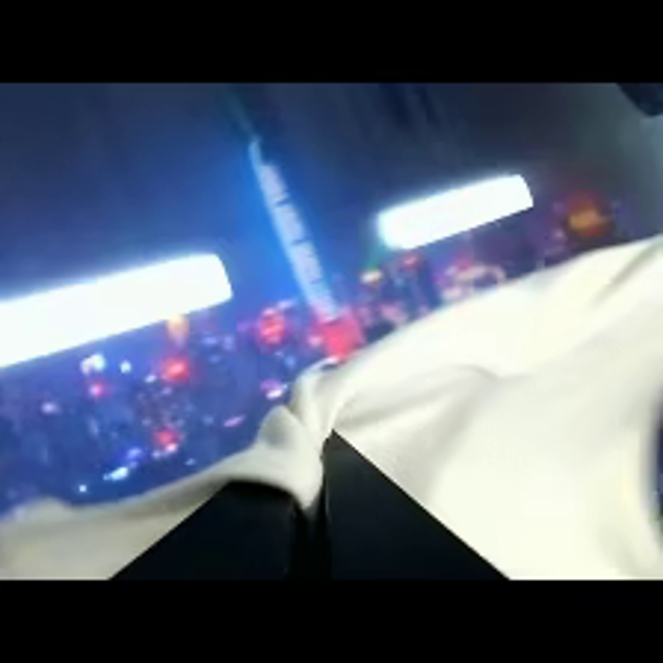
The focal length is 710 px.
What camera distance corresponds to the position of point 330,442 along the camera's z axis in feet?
0.516

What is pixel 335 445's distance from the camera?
0.157 m

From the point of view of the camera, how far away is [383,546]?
122 millimetres
